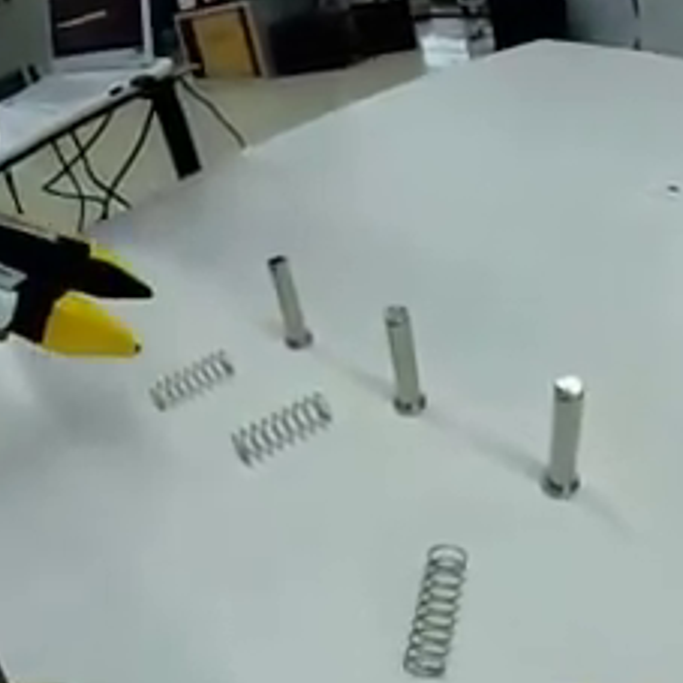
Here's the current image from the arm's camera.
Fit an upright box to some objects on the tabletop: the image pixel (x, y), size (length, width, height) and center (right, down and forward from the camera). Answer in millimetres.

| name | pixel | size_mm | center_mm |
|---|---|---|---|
| metal pin | [561, 470] | [13, 10, 56] | [93, 41, 251] |

